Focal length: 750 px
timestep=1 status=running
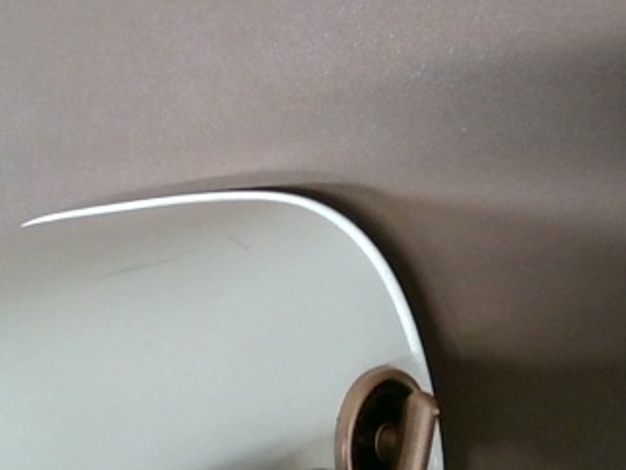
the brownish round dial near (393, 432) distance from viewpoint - 19.9 cm
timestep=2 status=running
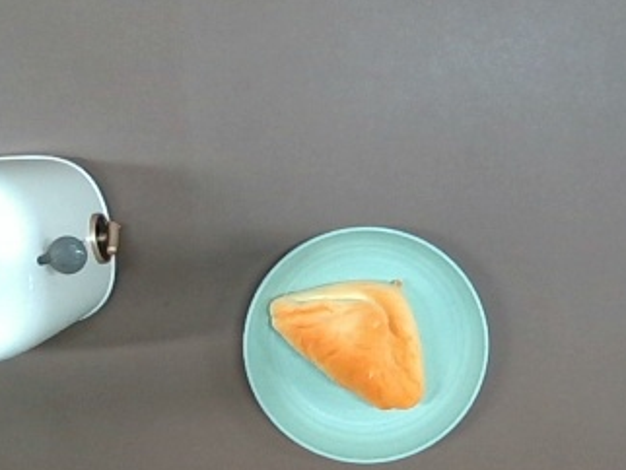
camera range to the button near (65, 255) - 48.1 cm
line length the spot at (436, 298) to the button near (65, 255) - 29.3 cm
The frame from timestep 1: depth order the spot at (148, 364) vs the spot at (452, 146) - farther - the spot at (452, 146)
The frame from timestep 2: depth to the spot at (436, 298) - 61.4 cm
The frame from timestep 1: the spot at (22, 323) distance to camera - 15.9 cm
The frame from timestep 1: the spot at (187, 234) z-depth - 20.8 cm
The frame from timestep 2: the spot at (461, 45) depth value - 59.5 cm
